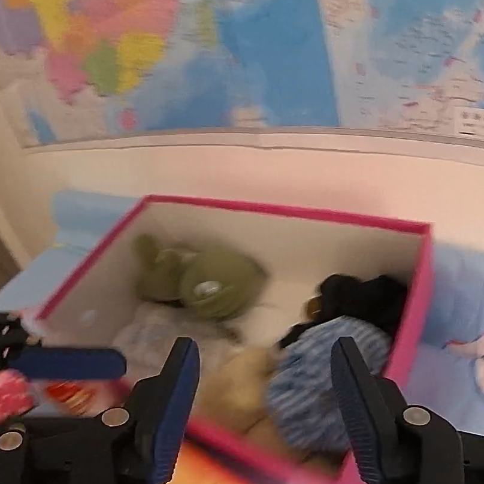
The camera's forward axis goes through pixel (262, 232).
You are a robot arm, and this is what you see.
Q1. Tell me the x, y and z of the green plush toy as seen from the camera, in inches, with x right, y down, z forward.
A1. (-1.6, 1.0, 12.0)

